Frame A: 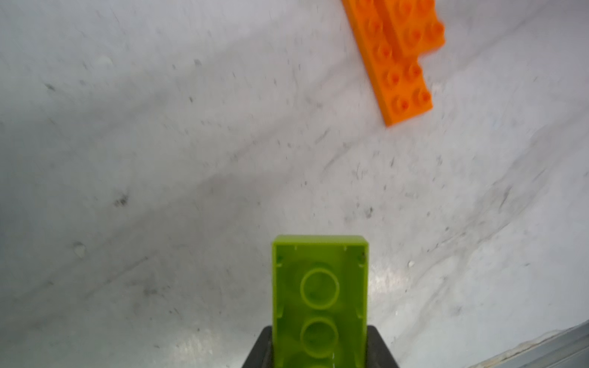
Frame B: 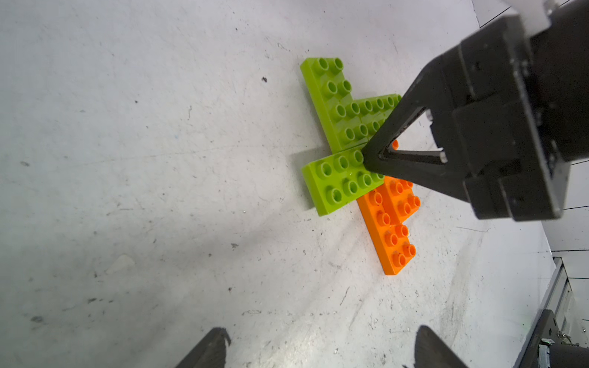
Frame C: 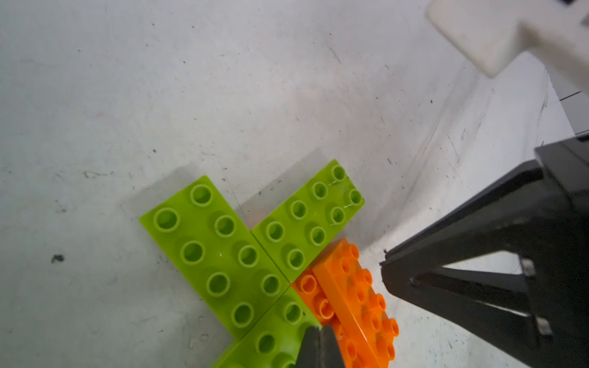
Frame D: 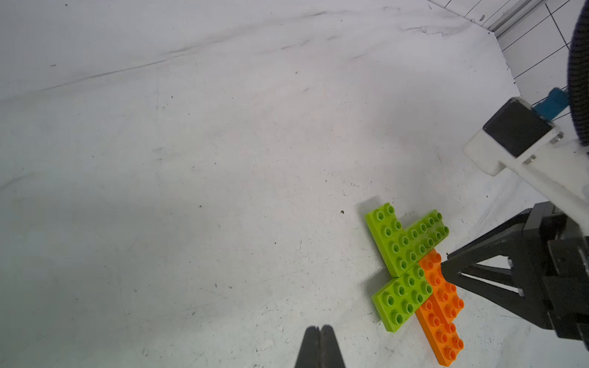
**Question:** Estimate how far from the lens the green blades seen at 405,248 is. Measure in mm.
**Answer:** roughly 240 mm

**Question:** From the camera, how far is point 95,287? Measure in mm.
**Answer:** roughly 157 mm

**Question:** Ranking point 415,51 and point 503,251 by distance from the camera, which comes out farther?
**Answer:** point 415,51

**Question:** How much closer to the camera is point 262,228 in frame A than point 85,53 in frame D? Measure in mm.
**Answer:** 56 mm

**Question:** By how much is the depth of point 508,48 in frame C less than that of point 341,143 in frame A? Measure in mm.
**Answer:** 82 mm

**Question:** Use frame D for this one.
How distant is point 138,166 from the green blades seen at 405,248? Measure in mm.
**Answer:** roughly 239 mm

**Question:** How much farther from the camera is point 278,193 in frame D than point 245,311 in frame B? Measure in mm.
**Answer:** 98 mm

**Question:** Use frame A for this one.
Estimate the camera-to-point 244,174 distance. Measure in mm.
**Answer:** roughly 145 mm

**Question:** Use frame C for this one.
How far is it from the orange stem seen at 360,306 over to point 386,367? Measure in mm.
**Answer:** roughly 33 mm

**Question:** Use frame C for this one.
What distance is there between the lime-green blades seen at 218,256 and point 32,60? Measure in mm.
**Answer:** roughly 112 mm

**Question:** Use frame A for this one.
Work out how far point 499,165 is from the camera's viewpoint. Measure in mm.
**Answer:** roughly 168 mm

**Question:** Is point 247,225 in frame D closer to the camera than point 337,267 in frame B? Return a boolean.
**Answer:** false

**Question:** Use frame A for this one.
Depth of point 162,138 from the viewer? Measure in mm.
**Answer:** roughly 141 mm

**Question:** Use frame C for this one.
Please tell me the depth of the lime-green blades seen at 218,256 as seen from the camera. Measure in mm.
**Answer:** roughly 106 mm

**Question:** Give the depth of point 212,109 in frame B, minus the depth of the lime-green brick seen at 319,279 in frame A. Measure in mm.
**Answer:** 65 mm

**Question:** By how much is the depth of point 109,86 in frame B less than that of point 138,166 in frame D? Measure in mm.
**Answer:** 70 mm

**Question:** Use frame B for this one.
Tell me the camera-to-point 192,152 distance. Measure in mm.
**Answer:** roughly 132 mm

